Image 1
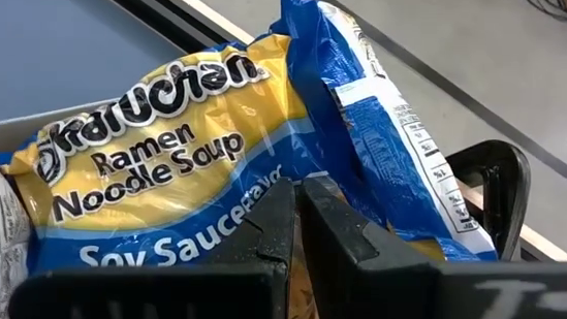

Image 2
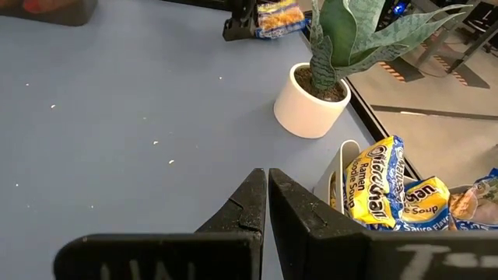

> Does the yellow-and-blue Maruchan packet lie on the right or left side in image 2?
right
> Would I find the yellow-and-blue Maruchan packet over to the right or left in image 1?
left
